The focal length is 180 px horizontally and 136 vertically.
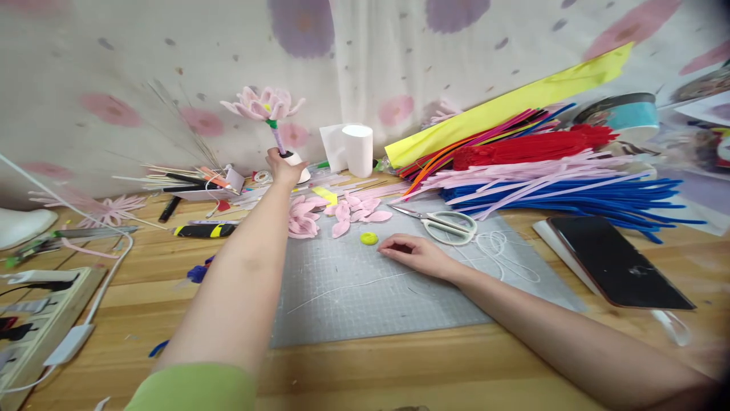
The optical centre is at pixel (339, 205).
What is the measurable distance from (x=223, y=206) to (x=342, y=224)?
0.330m

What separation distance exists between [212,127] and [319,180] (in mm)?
269

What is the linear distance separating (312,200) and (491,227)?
1.192 feet

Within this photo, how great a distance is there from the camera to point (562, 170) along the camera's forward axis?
0.321 meters

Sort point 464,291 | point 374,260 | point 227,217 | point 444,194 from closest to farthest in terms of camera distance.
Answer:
point 464,291 < point 374,260 < point 444,194 < point 227,217

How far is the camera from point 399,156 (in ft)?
1.402

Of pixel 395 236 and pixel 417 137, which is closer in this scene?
pixel 395 236

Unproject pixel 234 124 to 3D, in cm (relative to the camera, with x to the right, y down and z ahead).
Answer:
(-21.9, -22.6, 37.9)

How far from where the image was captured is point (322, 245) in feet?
1.181

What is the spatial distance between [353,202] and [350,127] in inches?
7.96

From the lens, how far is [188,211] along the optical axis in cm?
49.2

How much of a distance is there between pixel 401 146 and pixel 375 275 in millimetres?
370

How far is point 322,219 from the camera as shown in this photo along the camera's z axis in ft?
1.314

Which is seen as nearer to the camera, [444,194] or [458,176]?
[458,176]

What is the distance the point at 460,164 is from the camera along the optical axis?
35.6cm

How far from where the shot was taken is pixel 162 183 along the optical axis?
45.6cm

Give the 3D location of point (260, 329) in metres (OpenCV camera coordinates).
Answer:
(-0.072, 0.150, 0.166)

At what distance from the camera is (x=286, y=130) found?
41.1 cm

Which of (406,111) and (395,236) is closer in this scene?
(395,236)

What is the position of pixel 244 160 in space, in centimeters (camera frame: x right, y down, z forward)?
(-25.0, -15.8, 47.9)

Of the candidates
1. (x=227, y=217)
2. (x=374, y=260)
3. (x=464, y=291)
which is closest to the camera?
(x=464, y=291)

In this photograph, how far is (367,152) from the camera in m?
0.398

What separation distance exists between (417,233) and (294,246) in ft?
0.808
